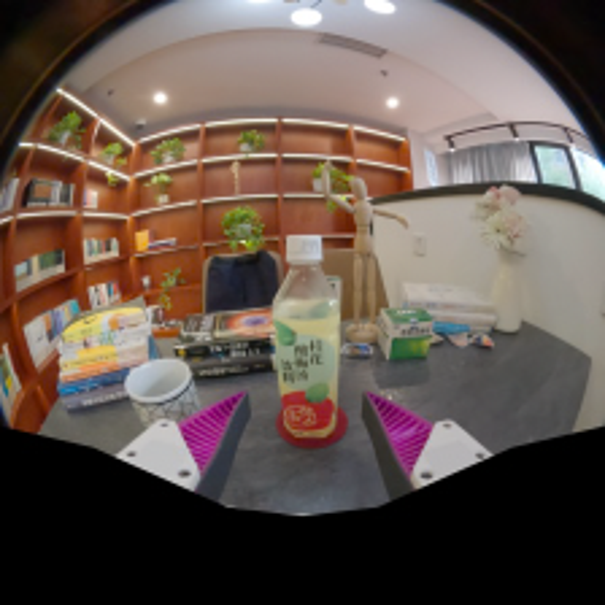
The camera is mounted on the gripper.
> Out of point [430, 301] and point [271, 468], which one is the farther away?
Point [430, 301] is the more distant one.
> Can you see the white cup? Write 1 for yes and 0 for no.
1
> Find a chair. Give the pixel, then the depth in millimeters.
[241, 279], 982 mm
